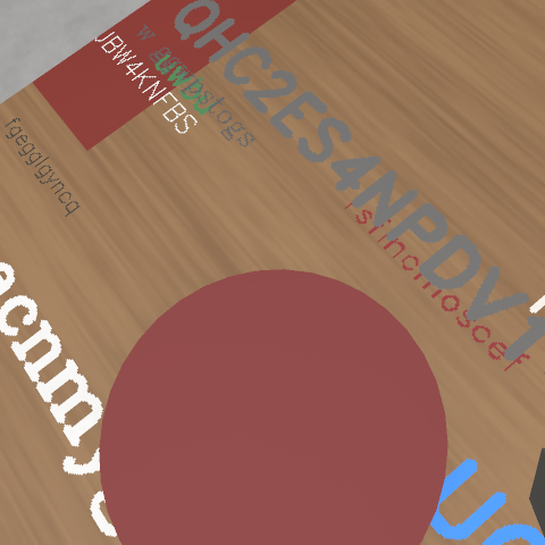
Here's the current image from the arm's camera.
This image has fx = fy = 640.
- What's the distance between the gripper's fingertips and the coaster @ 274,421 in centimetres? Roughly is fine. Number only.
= 7
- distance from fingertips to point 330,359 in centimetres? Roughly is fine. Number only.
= 8
